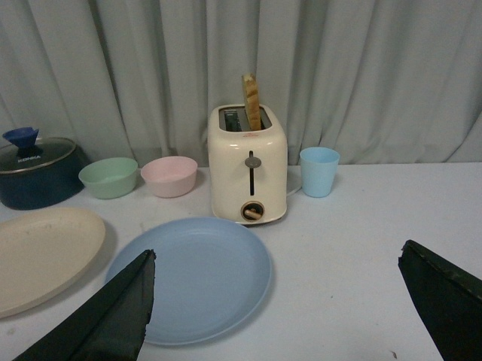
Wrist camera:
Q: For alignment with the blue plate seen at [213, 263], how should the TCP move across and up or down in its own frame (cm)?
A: 5.1 cm left; 25.8 cm down
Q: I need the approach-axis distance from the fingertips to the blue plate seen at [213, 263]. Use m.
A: 0.253 m
